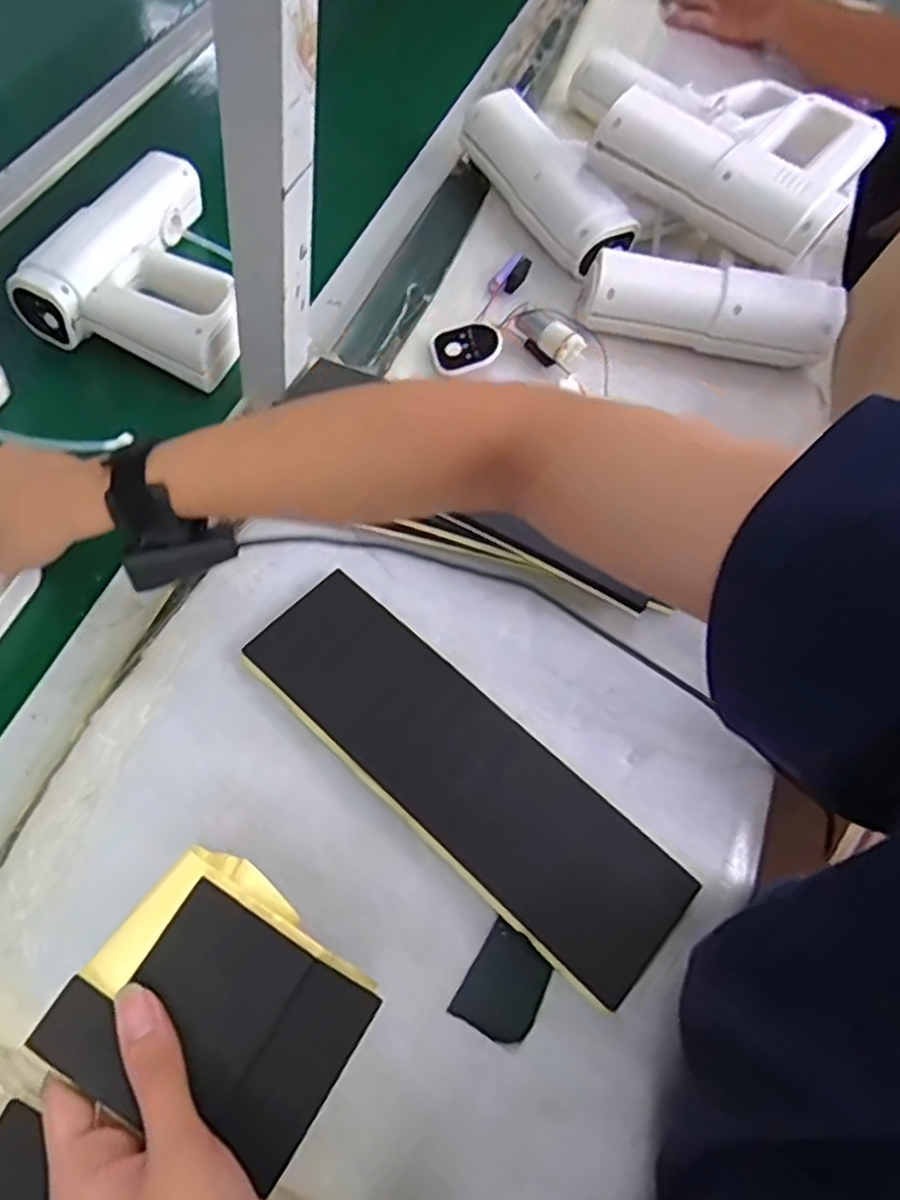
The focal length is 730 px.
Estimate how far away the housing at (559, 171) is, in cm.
70.3
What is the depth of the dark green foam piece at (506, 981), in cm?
40.6
